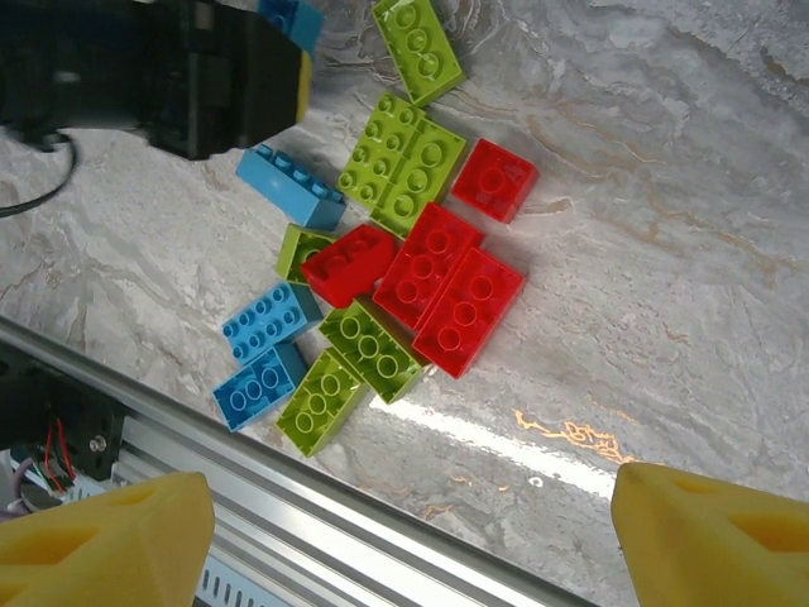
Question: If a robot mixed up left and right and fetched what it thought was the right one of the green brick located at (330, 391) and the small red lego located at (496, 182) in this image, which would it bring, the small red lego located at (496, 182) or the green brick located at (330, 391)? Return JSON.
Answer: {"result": "the green brick"}

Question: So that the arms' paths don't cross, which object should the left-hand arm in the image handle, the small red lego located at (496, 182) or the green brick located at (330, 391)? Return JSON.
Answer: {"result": "the green brick"}

